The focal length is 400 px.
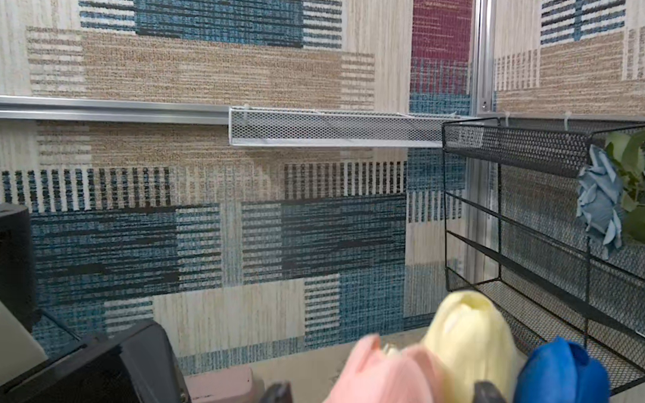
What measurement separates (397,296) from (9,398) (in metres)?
0.711

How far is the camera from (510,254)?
2.393ft

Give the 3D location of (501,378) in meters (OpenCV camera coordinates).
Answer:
(0.053, 0.049, 0.115)

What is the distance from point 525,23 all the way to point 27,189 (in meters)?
0.837

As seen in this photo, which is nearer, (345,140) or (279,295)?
(345,140)

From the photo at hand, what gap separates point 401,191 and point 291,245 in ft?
0.778

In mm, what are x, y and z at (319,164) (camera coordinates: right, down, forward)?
(-1, -66, 753)

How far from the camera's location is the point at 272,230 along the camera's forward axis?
0.757 meters

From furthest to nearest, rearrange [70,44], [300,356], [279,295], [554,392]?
[279,295] > [300,356] > [70,44] > [554,392]

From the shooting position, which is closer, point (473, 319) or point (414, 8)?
point (473, 319)

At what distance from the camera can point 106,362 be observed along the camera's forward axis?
0.731ft

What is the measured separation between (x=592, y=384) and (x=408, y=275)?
2.432 ft

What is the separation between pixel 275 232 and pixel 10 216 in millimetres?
506

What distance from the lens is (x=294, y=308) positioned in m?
0.795

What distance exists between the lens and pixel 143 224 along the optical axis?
710mm

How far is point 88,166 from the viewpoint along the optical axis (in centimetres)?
67.6

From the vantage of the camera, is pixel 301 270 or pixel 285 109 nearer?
pixel 285 109

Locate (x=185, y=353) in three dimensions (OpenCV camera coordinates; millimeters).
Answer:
(-232, 247, 766)

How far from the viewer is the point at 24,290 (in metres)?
0.274

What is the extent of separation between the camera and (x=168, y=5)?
65.1 centimetres

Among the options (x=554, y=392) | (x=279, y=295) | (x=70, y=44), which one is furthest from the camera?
(x=279, y=295)

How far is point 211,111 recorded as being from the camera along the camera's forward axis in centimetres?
67.1

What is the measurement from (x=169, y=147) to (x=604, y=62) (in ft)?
2.219
